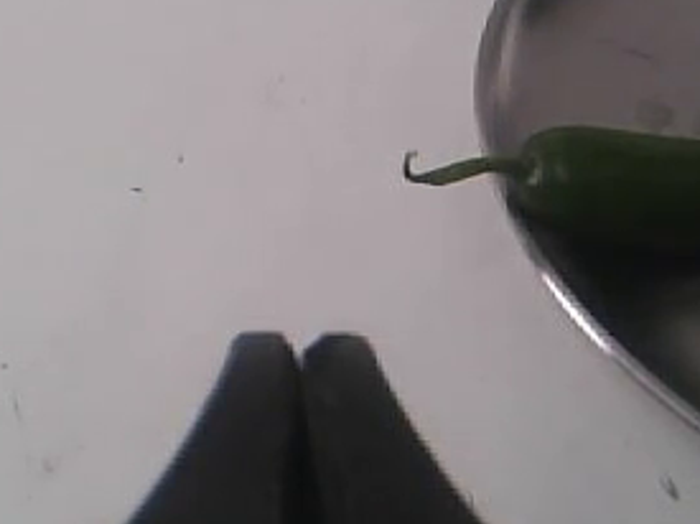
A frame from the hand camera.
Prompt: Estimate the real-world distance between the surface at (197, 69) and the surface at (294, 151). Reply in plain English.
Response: Going straight from the surface at (197, 69) to the surface at (294, 151) covers 43 millimetres.

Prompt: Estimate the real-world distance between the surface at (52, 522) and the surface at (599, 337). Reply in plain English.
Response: Going straight from the surface at (52, 522) to the surface at (599, 337) covers 120 millimetres.

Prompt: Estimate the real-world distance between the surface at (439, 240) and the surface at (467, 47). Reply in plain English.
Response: Going straight from the surface at (439, 240) to the surface at (467, 47) covers 77 millimetres.

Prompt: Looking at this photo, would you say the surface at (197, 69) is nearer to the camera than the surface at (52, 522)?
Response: No.

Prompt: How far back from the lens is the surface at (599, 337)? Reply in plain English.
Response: The estimated depth of the surface at (599, 337) from the camera is 278 millimetres.

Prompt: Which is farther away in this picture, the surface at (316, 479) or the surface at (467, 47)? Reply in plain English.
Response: Comparing the surface at (316, 479) with the surface at (467, 47), the object at greater depth is the surface at (467, 47).

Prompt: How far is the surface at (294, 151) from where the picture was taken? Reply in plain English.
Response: The surface at (294, 151) is at a depth of 322 millimetres.

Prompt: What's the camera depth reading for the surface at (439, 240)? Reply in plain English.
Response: In camera coordinates, the surface at (439, 240) has a depth of 302 millimetres.

